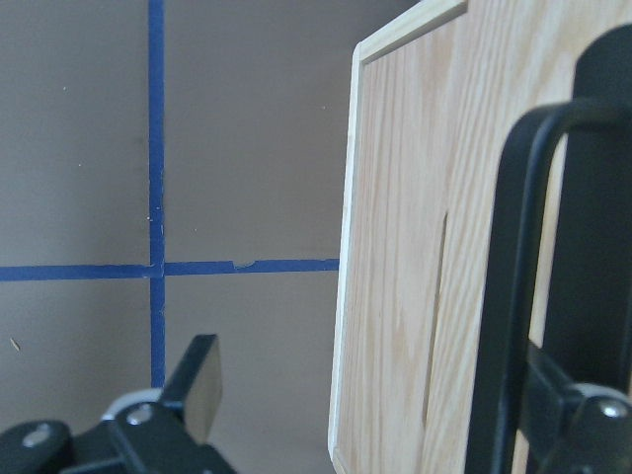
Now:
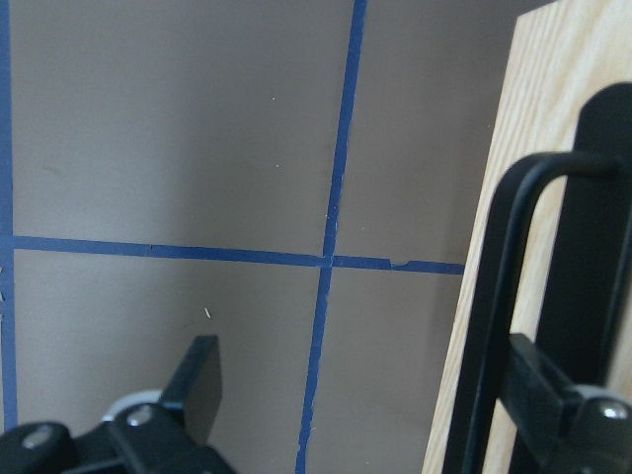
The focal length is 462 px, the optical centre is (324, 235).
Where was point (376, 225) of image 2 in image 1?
[211, 224]
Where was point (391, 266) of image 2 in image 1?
[235, 268]
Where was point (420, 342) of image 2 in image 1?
[281, 351]
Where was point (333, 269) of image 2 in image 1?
[165, 278]
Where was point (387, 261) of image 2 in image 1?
[229, 263]
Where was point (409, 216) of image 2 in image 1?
[247, 212]
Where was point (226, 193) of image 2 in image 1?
[20, 200]
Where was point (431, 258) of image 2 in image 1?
[279, 256]
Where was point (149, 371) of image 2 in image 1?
out of view
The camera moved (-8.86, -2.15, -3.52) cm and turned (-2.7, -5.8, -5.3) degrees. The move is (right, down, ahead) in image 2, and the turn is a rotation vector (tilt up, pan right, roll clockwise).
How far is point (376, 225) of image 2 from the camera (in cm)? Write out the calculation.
Match in image 1: (211, 224)
Lens distortion: small
With the camera's turn undone = (211, 224) rotated by (2.7, 5.8, 5.3) degrees = (262, 195)
Disparity in x = 262 - 376 = -114 px
Pixels from centre = 262 - 324 = -62 px
Depth = (focal length · move right - pixels from centre · move ahead) / disparity = (462 · (-8.86) - (-62) · (-3.52)) / (-114) = (-4093.32 - 218.24) / (-114) = -4311.56 / (-114) = 37.8 cm
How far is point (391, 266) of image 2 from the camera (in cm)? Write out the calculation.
Match in image 1: (235, 268)
Lens distortion: small
With the camera's turn undone = (235, 268) rotated by (2.7, 5.8, 5.3) degrees = (281, 240)
Disparity in x = 281 - 391 = -110 px
Pixels from centre = 281 - 324 = -43 px
Depth = (focal length · move right - pixels from centre · move ahead) / disparity = (462 · (-8.86) - (-43) · (-3.52)) / (-110) = (-4093.32 - 151.36) / (-110) = -4244.68 / (-110) = 38.6 cm
